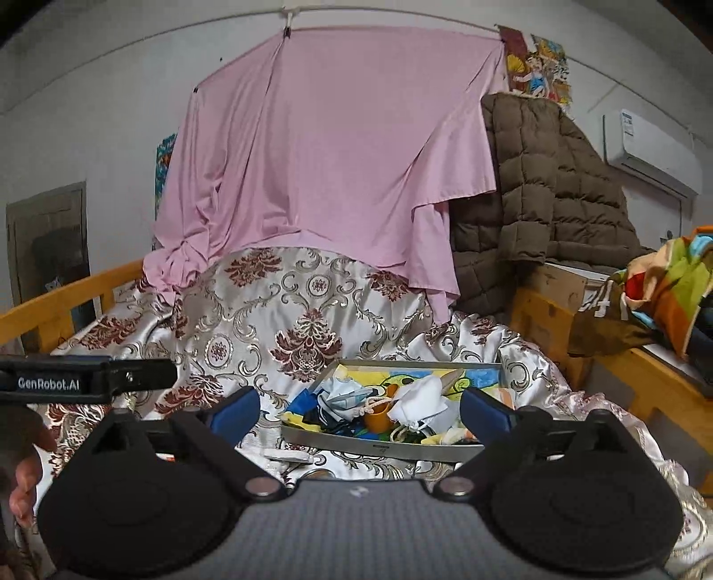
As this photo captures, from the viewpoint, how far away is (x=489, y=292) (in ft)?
2.658

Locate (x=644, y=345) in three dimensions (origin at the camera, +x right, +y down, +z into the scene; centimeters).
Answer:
(43.4, 5.5, 36.5)

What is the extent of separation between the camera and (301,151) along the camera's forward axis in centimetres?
106.8

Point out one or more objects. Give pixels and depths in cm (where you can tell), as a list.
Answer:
- pink sheet [334, 156]: 108.9 cm
- brown quilted coat [548, 192]: 64.3 cm
- cord [372, 403]
- grey metal tray [383, 445]: 42.8 cm
- wooden rail [58, 308]
- pale printed cloth [346, 393]: 51.9 cm

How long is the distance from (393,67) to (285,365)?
1.125 meters

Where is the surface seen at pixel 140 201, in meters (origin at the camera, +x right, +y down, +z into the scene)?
(-0.972, -0.473, 1.158)

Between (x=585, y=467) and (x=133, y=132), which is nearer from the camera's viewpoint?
(x=585, y=467)

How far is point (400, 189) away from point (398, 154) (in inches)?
5.17

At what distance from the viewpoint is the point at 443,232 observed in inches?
33.93

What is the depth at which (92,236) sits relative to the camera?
118.0 centimetres

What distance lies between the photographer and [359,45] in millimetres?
991

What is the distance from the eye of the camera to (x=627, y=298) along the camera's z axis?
1.302 ft

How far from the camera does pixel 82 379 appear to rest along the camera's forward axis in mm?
117

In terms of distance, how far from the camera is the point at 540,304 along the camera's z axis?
26.05 inches

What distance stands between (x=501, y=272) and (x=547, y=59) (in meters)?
1.168

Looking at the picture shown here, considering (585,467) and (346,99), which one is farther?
(346,99)

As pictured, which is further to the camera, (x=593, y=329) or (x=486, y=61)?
(x=486, y=61)

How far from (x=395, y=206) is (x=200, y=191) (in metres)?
0.745
